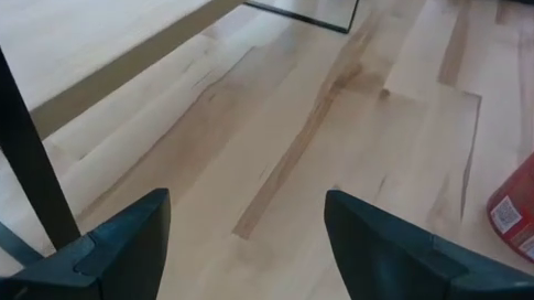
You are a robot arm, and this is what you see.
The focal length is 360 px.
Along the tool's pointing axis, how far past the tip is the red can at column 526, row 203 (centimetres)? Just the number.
9.2
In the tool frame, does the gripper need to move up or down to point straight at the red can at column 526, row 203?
down
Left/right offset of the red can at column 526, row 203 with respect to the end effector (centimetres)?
right by 17.7
